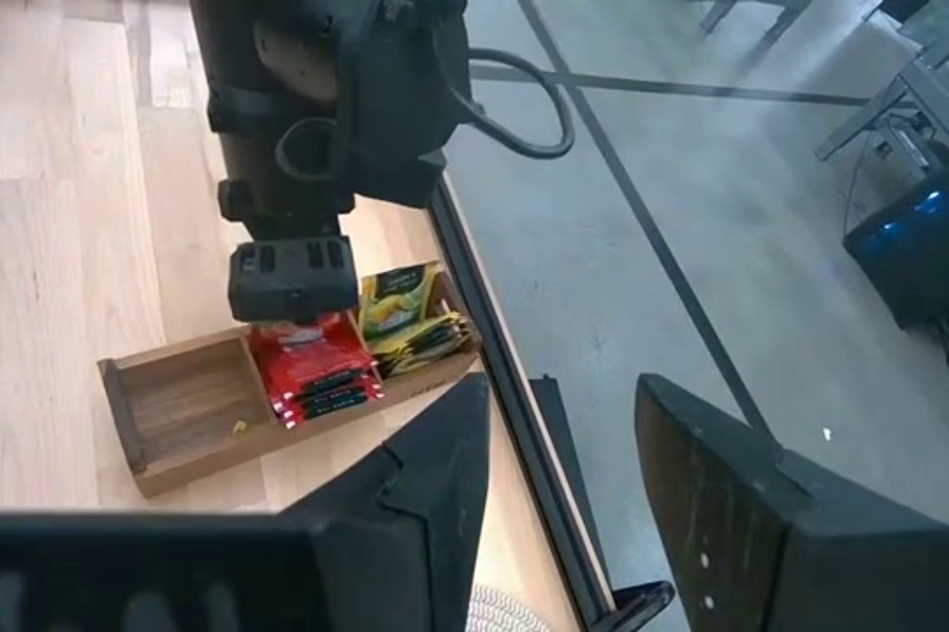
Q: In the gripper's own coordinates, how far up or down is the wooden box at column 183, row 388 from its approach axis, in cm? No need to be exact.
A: It's 13 cm down in the gripper's frame.
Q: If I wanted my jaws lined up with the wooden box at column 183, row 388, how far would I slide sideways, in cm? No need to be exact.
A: Maybe 23 cm left.
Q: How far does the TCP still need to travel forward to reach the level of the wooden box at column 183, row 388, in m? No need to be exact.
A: Something like 0.25 m.
